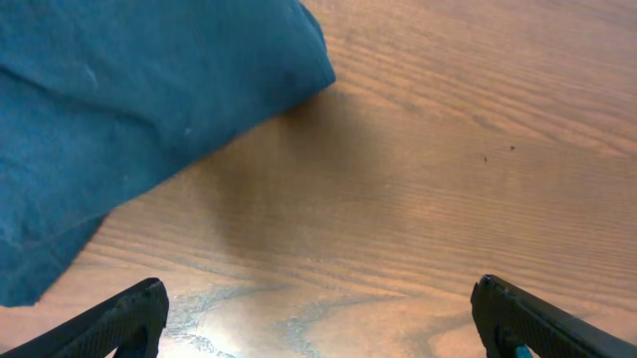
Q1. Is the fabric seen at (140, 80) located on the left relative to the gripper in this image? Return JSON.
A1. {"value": true}

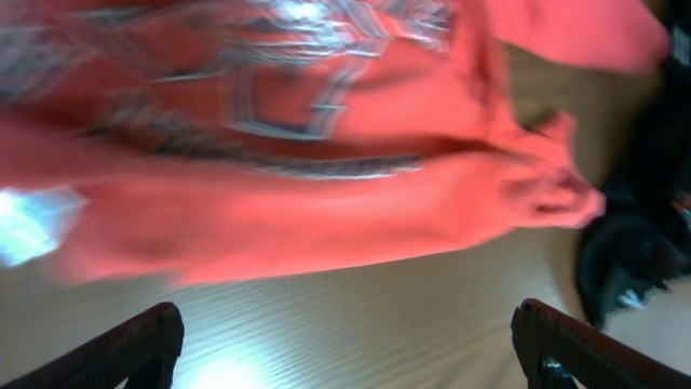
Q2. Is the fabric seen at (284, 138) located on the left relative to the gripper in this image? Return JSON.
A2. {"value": true}

